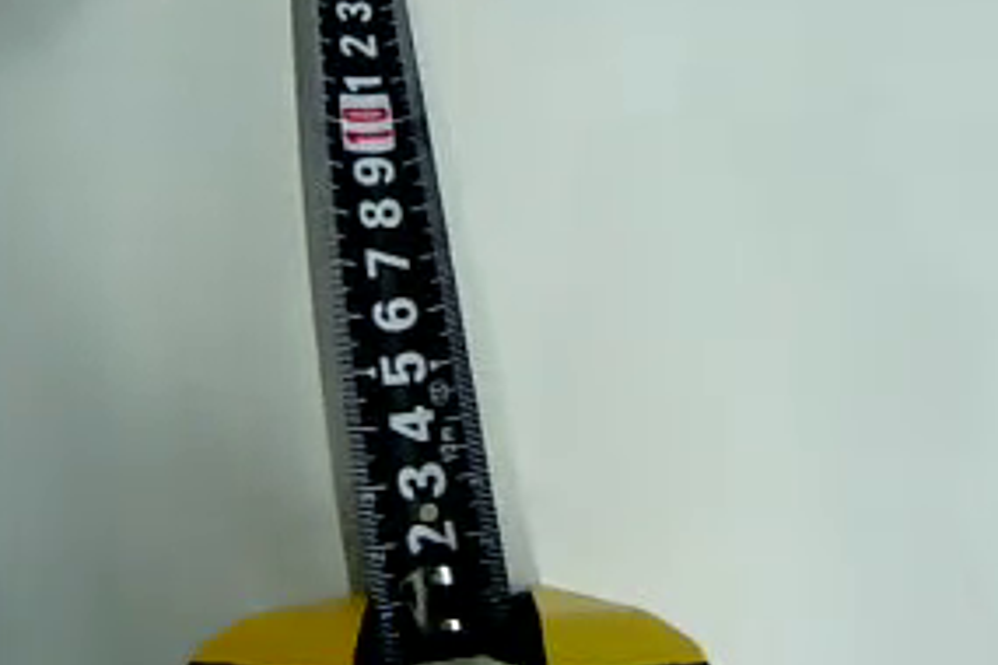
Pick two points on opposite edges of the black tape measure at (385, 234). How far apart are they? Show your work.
Physical span ~ 2.5 cm
Edges: (313, 247), (444, 224)
Span in the image = sqrt((444 - 313)**2 + (247 - 224)**2) = 133 px
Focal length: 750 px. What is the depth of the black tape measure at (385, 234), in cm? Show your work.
Depth = focal length * physical span / span in the image = 750 * 2.5 / 133 = 14.1 cm
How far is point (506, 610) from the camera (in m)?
0.114
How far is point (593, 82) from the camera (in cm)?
16.4
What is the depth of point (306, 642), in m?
0.088
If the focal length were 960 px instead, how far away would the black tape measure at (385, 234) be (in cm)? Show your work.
Depth = focal length * physical span / span in the image = 960 * 2.5 / 133 = 18.0 cm
